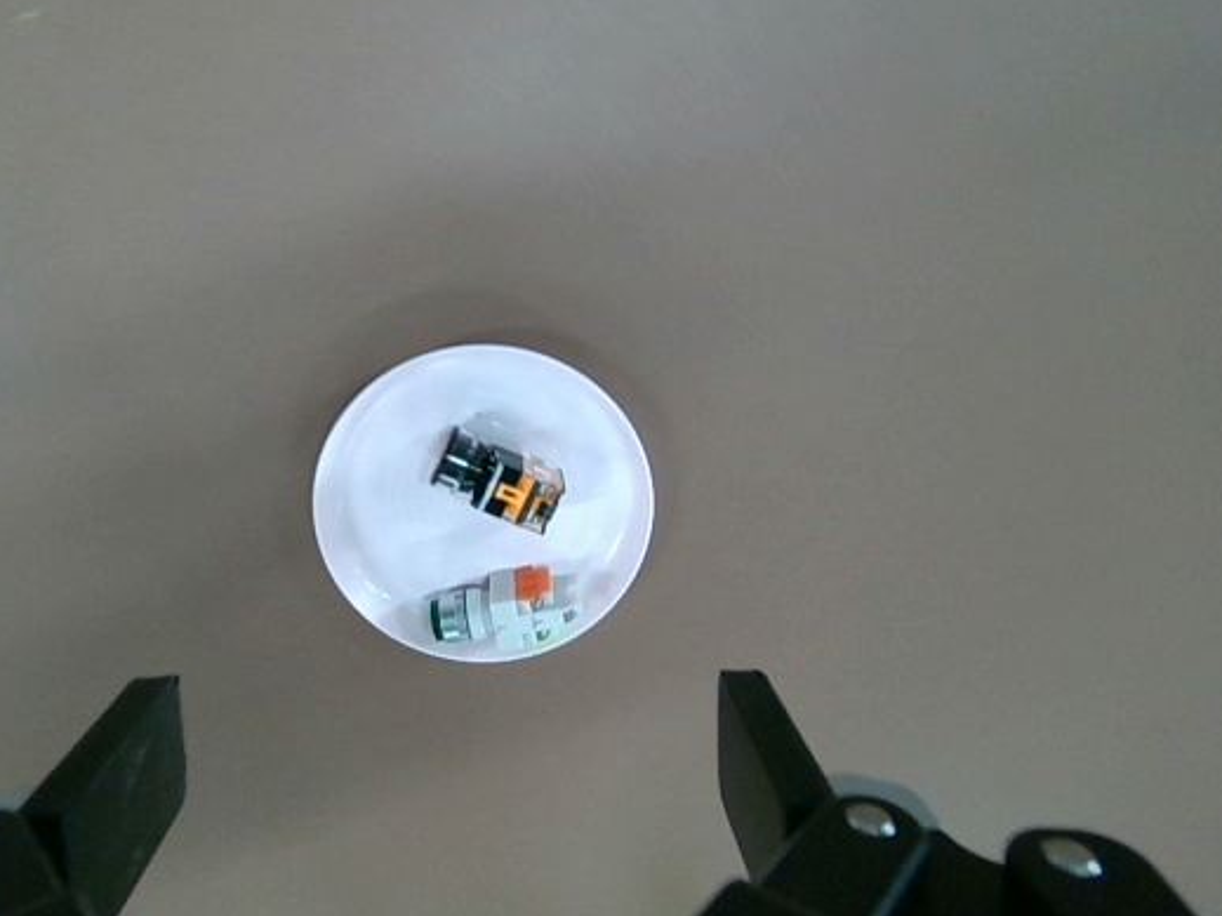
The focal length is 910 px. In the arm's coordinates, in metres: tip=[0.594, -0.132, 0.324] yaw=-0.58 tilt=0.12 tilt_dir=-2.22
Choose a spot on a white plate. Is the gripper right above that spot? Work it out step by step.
White plate: pixel (401, 538)
Where the gripper would land: (487, 324)
Error right in the image ≈ -0.051 m
Error up in the image ≈ -0.122 m
Image right, in the arm's axes = (cos(yaw), sin(yaw)) = (cos(-0.58), sin(-0.58)) = (0.836, -0.548)
Image up, in the arm's axes = (-sin(yaw), cos(yaw)) = (0.548, 0.836)
Move = error right × image right + error up × image up = -0.051 × (0.836, -0.548) + (-0.122) × (0.548, 0.836) = (-0.109, -0.074) m
Target = tip + move = (0.594, -0.132) + (-0.109, -0.074) = (0.485, -0.206) m
Distance to move = √((-0.109)² + (-0.074)²) = 0.132 m
Lined up (within 0.02 m)? 0.132 ≥ 0.02, so no
